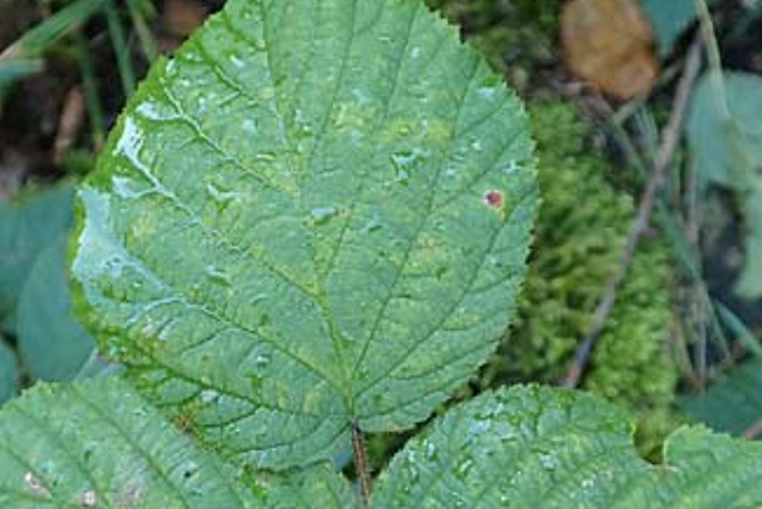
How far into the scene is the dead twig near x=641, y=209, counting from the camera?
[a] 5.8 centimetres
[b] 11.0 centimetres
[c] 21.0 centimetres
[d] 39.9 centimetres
d
